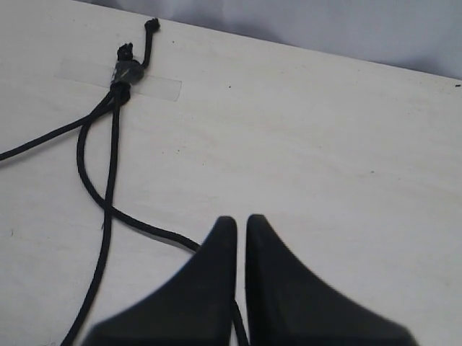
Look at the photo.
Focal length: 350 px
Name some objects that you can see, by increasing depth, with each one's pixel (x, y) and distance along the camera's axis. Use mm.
black cord: [92, 293], 288 mm
clear tape strip: [70, 69], 416 mm
black cord: [152, 26], 456 mm

